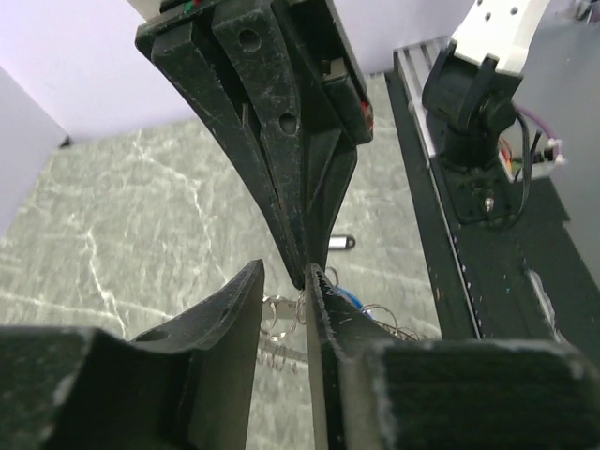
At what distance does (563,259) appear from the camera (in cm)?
37.5

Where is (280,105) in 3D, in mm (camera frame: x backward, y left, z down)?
(-140, 7, -47)

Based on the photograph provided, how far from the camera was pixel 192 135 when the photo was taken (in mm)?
679

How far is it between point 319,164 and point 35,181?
2.562ft

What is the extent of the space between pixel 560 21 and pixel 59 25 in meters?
0.833

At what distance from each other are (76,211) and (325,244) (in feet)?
2.014

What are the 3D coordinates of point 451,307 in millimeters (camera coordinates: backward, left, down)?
(-386, -161, 85)

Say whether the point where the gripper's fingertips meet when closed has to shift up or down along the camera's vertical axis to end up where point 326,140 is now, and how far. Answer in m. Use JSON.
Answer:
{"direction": "up", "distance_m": 0.060}

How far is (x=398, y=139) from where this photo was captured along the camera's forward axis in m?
0.551

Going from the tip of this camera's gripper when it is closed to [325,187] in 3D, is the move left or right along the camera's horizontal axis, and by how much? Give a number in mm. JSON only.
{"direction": "right", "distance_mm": 20}

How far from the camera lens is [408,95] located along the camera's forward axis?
0.595 meters

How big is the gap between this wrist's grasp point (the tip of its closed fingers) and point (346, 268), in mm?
299

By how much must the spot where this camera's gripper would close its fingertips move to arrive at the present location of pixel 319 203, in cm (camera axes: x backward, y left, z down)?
(-3.1, -1.6, -2.9)

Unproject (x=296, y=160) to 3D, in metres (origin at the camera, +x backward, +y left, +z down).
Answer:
(-0.150, 0.001, -0.027)

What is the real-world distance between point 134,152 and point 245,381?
2.242 feet

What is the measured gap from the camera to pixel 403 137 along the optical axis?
0.552m

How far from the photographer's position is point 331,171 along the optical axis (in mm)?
193

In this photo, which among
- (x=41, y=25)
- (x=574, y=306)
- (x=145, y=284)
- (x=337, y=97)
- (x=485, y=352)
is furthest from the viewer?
(x=41, y=25)

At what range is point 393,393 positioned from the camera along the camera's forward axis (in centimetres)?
3.3

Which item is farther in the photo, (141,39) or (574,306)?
(574,306)

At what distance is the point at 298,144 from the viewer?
14.8cm

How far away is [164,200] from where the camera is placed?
1.960 feet

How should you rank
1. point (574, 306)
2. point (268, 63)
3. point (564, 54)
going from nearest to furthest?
point (268, 63) < point (574, 306) < point (564, 54)

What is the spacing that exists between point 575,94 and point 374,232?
13.45 inches

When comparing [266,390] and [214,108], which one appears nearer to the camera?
[214,108]

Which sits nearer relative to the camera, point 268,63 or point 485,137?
point 268,63

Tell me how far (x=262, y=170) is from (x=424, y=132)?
0.439 meters
